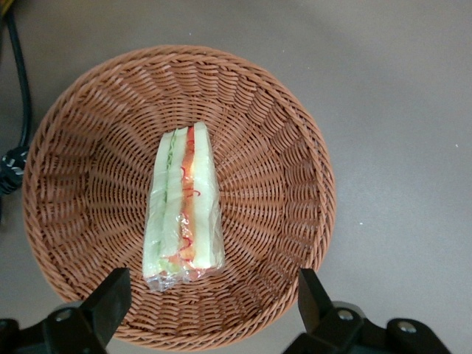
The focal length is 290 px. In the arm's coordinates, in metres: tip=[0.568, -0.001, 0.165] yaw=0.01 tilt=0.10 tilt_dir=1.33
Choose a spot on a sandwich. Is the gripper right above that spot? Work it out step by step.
Sandwich: pixel (185, 210)
Spot straight below the gripper: (220, 237)
Offset right in the image ≈ -0.026 m
Offset up in the image ≈ 0.026 m
Image right, in the arm's axes = (cos(yaw), sin(yaw)) = (cos(0.01), sin(0.01)) = (1.000, 0.010)
Image up, in the arm's axes = (-sin(yaw), cos(yaw)) = (-0.010, 1.000)
Move = offset right × image right + offset up × image up = -0.026 × (1.000, 0.010) + 0.026 × (-0.010, 1.000) = (-0.026, 0.026) m
Goal = tip + move = (0.568, -0.001) + (-0.026, 0.026) = (0.542, 0.025) m
Length of the move = √((-0.026)² + 0.026²) = 0.037 m
Lined up (within 0.02 m)? 0.037 ≥ 0.02, so no
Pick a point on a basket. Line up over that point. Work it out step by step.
Basket: pixel (295, 147)
Spot straight below the gripper: (220, 237)
Offset right in the image ≈ 0.073 m
Offset up in the image ≈ 0.075 m
Image right, in the arm's axes = (cos(yaw), sin(yaw)) = (cos(0.01), sin(0.01)) = (1.000, 0.010)
Image up, in the arm's axes = (-sin(yaw), cos(yaw)) = (-0.010, 1.000)
Move = offset right × image right + offset up × image up = 0.073 × (1.000, 0.010) + 0.075 × (-0.010, 1.000) = (0.072, 0.076) m
Goal = tip + move = (0.568, -0.001) + (0.072, 0.076) = (0.640, 0.075) m
Length of the move = √(0.072² + 0.076²) = 0.105 m
Lined up before moving (within 0.02 m)? 0.105 ≥ 0.02, so no
